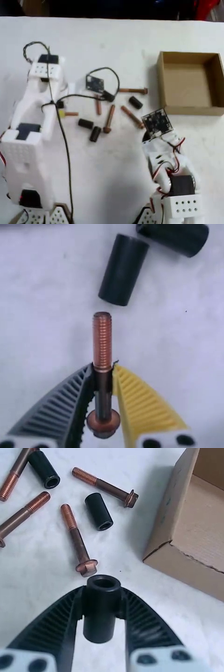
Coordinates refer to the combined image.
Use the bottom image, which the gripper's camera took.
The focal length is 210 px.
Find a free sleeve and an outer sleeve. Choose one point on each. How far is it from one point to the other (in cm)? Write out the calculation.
Free sleeve: at (99, 511), depth ≈ 20.3 cm
Outer sleeve: at (44, 469), depth ≈ 20.2 cm
Offset in the image plane ≈ 6.6 cm
Depth offset = 20.3 − 20.2 = 0.1 cm
Distance = √(offset in the image plane² + depth offset²) = √(6.6² + 0.1²) = 6.6 cm
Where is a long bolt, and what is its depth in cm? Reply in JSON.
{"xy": [13, 520], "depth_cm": 18.3}
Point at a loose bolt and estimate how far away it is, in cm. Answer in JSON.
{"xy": [77, 541], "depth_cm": 19.4}
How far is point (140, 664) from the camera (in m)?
0.07
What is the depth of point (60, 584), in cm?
18.4
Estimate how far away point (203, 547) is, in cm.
23.9
